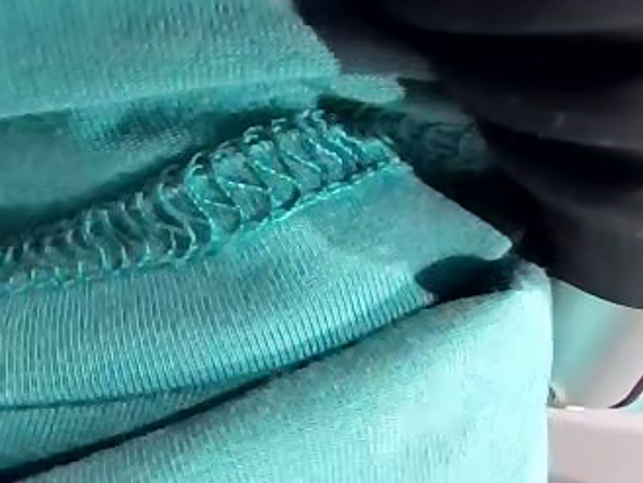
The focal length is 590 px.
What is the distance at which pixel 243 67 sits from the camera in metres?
0.062

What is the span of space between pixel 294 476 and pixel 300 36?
48 mm

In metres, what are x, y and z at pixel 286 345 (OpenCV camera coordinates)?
(-0.004, 0.012, 0.068)

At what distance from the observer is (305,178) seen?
2.90 inches

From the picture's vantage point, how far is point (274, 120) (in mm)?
73

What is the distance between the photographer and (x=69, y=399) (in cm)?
6.4

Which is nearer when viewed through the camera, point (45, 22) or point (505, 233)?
point (45, 22)

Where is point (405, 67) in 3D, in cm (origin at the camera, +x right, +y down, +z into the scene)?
(0.9, -1.9, 7.1)

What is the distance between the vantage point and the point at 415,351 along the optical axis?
74mm

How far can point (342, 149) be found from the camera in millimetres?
75

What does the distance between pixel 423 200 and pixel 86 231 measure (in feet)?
0.135

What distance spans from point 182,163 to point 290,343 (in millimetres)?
25

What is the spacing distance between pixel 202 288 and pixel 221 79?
23mm

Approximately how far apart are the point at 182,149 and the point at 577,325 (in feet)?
0.188

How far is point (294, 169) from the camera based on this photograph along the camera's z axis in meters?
0.073

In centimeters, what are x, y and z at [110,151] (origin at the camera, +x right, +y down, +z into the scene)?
(-2.4, -1.1, 6.6)

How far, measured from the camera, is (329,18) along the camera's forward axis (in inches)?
2.56

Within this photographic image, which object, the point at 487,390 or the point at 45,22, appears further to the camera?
the point at 487,390

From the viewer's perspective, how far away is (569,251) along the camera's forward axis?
7.9cm
